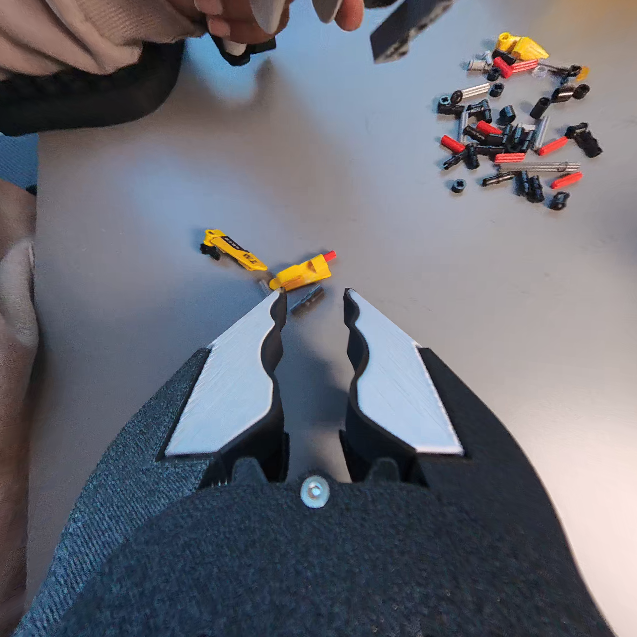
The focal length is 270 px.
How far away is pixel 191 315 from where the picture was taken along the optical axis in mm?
176

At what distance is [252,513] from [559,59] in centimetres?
30.4

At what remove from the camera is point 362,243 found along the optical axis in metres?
0.172

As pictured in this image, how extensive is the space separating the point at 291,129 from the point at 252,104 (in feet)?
0.133

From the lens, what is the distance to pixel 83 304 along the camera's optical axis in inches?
7.37

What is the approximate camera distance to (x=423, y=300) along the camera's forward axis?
160mm

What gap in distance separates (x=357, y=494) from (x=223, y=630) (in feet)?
0.088

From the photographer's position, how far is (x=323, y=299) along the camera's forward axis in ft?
0.550

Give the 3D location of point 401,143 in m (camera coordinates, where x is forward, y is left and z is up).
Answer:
(0.183, -0.057, 0.120)

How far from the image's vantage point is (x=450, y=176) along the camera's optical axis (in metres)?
0.174

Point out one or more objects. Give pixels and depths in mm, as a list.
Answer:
- yellow stickered strip [234, 249]: 169 mm
- dark pin [307, 300]: 167 mm
- red pin [330, 255]: 167 mm

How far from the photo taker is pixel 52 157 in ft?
0.717

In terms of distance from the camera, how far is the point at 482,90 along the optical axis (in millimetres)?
180

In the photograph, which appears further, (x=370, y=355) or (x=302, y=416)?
(x=302, y=416)

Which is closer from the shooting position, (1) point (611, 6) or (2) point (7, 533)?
(2) point (7, 533)

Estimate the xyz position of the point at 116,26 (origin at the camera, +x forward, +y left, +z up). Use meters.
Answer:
(0.178, 0.135, 0.194)

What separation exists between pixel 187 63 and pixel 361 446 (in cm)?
31.3

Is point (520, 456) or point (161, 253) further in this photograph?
point (161, 253)
